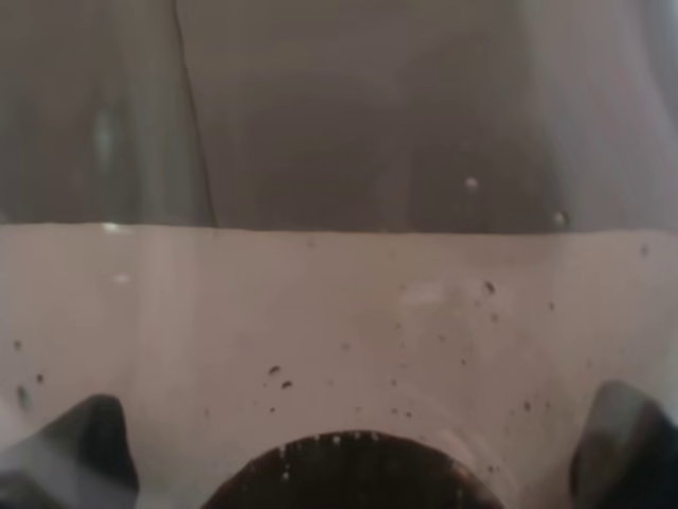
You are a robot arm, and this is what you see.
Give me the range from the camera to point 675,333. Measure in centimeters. Roughly 29.5 centimeters.
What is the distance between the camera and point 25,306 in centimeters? 33.2 centimeters, roughly.
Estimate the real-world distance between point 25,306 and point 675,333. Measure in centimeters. That's roughly 31.7 centimeters.
